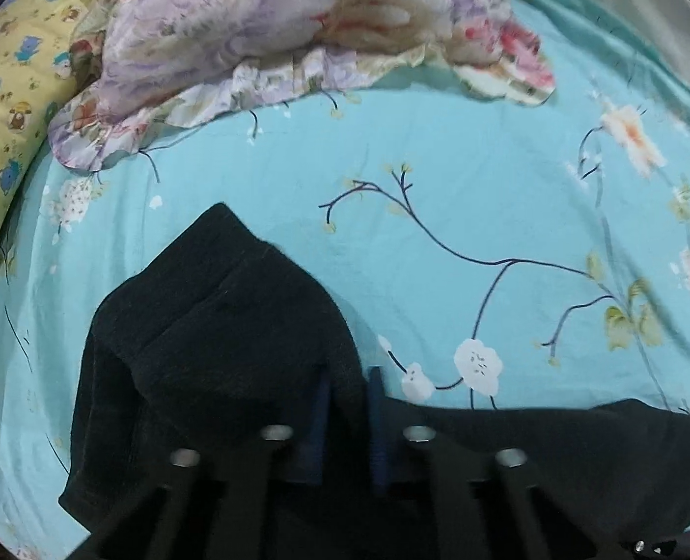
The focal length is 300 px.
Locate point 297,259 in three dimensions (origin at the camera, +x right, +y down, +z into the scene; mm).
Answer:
(-25, -11, 159)

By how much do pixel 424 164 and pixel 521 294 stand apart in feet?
0.313

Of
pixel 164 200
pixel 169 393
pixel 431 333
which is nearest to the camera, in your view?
pixel 169 393

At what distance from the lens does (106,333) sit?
127 mm

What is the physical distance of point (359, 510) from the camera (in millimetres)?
106

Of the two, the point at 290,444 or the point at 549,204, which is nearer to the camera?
the point at 290,444

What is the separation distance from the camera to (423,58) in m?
0.175

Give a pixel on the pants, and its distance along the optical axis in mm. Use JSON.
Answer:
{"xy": [216, 321], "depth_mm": 132}

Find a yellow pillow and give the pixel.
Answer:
(0, 115)

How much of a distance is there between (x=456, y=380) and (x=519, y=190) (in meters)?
0.124

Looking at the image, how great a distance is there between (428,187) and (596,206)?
0.439 ft

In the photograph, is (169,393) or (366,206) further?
(366,206)

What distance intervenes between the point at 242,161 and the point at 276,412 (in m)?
0.150

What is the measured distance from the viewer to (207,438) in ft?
0.374

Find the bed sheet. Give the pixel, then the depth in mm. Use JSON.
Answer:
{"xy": [452, 213], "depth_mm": 162}

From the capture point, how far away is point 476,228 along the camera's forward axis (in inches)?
6.27

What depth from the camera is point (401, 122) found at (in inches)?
7.02

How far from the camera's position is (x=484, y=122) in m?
0.177

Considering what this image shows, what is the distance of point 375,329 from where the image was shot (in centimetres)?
14.8

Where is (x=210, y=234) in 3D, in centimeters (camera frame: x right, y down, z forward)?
(-7.2, -2.5, 15.2)

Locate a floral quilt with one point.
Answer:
(280, 32)
